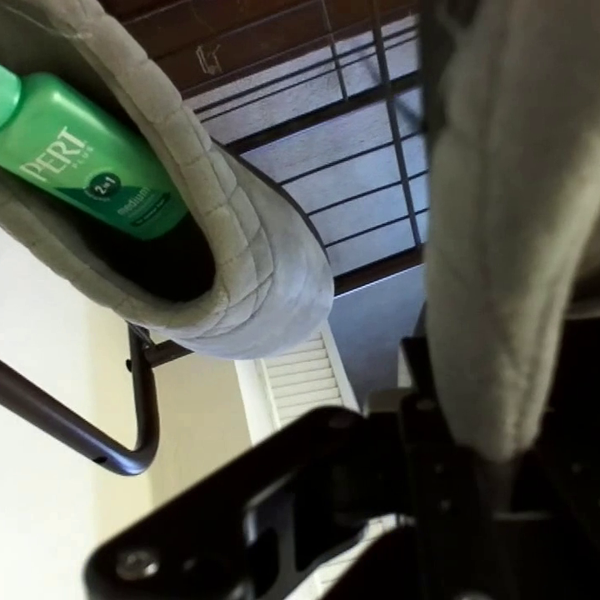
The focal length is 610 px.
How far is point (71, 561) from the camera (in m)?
0.82
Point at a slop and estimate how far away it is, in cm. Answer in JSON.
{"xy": [498, 209], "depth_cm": 9.7}
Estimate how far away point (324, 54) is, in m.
0.62
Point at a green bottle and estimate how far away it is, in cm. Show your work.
Position in the image: (79, 155)
Edges: (39, 188), (91, 100)
Apparent size = sqrt((91 - 39)^2 + (188 - 100)^2) = 102 px
Physical size ≈ 3.9 cm
Depth = focal length * physical size / apparent size = 610 * 3.9 / 102 = 23.3 cm
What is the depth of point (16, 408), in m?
0.26
